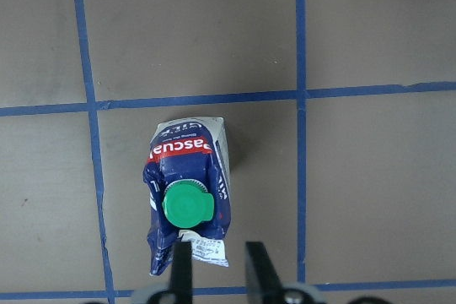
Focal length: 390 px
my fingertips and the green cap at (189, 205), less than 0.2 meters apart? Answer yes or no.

yes

